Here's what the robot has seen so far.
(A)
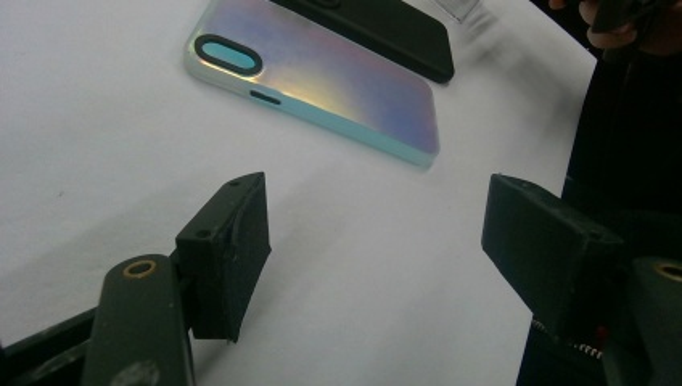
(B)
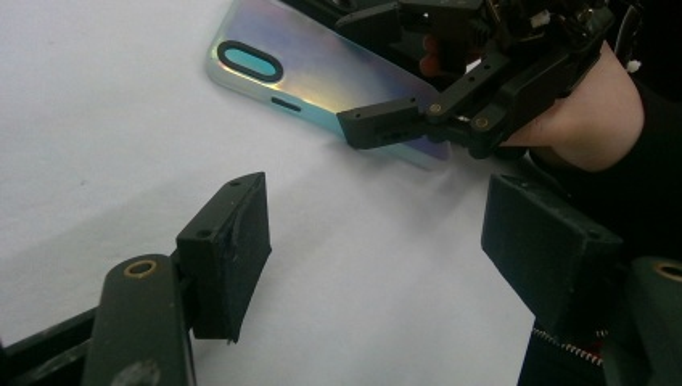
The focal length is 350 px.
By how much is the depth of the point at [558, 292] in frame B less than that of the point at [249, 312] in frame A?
5.3 cm

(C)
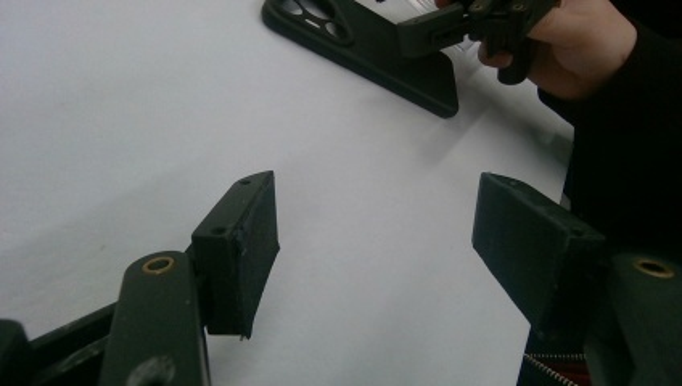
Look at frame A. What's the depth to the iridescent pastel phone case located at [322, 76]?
approx. 19.7 cm

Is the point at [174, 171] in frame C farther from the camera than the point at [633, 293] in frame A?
yep

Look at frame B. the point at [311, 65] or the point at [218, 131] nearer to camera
the point at [218, 131]

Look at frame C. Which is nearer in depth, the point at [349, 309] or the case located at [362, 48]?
the point at [349, 309]

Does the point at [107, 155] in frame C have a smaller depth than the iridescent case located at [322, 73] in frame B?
yep

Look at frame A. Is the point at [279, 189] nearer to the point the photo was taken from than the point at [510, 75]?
yep

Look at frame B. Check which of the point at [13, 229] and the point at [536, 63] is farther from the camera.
the point at [536, 63]

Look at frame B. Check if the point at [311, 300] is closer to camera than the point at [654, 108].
yep

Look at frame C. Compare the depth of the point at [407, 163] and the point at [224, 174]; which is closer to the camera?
the point at [224, 174]

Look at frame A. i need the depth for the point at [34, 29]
approx. 14.7 cm

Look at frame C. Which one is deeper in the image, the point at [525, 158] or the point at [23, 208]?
the point at [525, 158]

